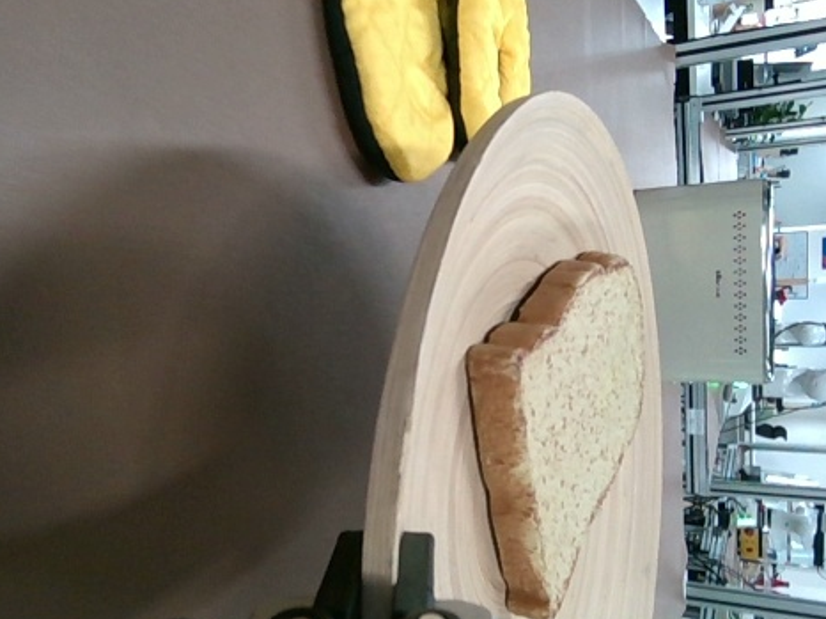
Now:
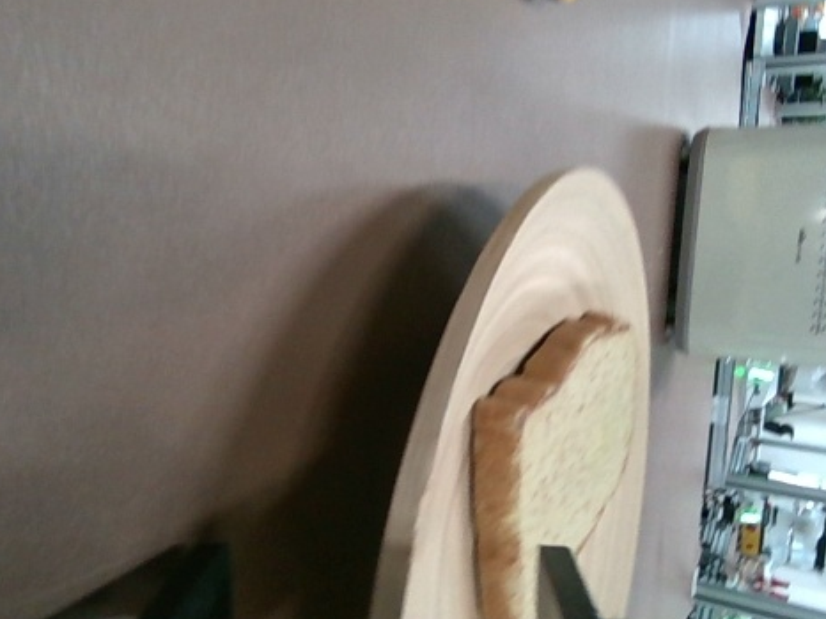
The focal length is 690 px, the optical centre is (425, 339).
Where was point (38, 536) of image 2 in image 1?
[226, 540]
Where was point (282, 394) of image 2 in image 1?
[330, 456]
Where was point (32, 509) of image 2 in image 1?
[224, 527]
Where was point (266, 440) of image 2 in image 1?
[323, 483]
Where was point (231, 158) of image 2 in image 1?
[295, 331]
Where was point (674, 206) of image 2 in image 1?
hidden
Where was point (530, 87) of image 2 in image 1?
hidden
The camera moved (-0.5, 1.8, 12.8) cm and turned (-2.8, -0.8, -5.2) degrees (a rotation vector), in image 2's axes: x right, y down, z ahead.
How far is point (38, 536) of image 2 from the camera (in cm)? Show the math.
In image 1: (226, 540)
Lens distortion: small
Corrected for the turn = (226, 540) rotated by (2.8, 0.8, 5.2) degrees = (223, 485)
Disparity in x = 223 − 38 = 185 px
Pixels from centre = 223 − 425 = -202 px
Depth = (focal length × move right − pixels from centre × move ahead) ÷ disparity = (690 × (-0.5) − (-202) × 12.8) ÷ 185 = (-345 − (-2585.6)) ÷ 185 = 2240.6 ÷ 185 = 12.1 cm
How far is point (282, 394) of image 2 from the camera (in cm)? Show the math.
In image 1: (330, 456)
Lens distortion: small
Corrected for the turn = (330, 456) rotated by (2.8, 0.8, 5.2) degrees = (332, 413)
Disparity in x = 332 − 282 = 50 px
Pixels from centre = 332 − 425 = -93 px
Depth = (focal length × move right − pixels from centre × move ahead) ÷ disparity = (690 × (-0.5) − (-93) × 12.8) ÷ 50 = (-345 − (-1190.4)) ÷ 50 = 845.4 ÷ 50 = 16.9 cm
